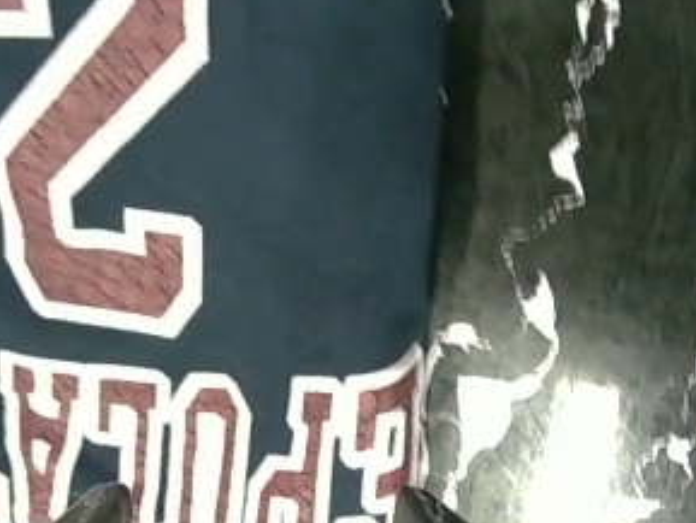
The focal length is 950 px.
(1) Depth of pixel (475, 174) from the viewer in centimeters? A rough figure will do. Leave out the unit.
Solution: 22
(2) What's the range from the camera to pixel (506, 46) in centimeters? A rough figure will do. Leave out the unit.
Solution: 22
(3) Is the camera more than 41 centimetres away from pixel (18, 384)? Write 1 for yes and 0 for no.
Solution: 0
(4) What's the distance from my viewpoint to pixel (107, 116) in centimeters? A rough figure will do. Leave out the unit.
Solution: 23
